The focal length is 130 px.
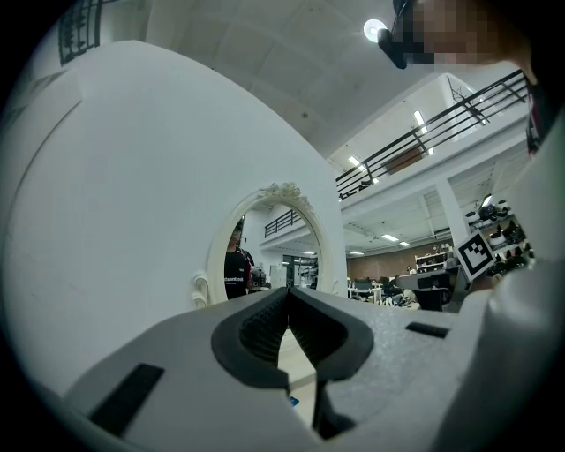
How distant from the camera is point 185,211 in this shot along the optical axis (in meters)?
0.374

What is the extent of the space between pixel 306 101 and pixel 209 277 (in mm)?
4631

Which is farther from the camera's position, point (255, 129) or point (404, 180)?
point (404, 180)

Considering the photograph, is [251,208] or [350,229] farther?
[350,229]

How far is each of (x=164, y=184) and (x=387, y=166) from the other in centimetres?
365.6

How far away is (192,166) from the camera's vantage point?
41.4cm

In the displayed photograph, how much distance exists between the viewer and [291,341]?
0.411 meters

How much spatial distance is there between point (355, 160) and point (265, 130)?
5136 mm

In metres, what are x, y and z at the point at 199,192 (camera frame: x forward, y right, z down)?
(0.412, -0.292, -0.111)

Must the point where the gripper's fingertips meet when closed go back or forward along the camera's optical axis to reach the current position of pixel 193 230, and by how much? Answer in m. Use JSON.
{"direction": "forward", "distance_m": 0.267}

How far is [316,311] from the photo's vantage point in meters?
0.073

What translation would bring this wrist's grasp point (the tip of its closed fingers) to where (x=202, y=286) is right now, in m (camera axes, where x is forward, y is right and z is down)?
(0.223, -0.246, 0.130)

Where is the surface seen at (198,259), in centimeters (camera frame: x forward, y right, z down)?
(36.4, -26.6, 11.0)

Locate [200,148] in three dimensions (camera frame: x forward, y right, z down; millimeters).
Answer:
(445, -336, -304)

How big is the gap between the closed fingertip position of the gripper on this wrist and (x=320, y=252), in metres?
0.578

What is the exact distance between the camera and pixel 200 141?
453mm

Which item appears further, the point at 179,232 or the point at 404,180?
the point at 404,180

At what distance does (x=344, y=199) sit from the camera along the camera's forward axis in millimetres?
2978

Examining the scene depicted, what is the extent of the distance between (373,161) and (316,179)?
327.3 cm

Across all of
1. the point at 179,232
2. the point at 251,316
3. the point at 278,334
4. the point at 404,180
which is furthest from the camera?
the point at 404,180

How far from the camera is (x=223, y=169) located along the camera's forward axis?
1.576 feet

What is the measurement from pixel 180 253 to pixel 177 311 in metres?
0.175

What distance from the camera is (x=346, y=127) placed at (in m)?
3.241

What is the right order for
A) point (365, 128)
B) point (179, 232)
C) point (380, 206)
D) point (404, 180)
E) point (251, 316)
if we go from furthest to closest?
point (365, 128) > point (380, 206) > point (404, 180) > point (179, 232) > point (251, 316)

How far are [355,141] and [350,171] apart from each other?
1.530 m

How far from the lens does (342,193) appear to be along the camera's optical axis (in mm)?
3548

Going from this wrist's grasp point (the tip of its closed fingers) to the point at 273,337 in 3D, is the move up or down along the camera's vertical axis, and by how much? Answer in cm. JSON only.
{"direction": "down", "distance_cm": 3.2}
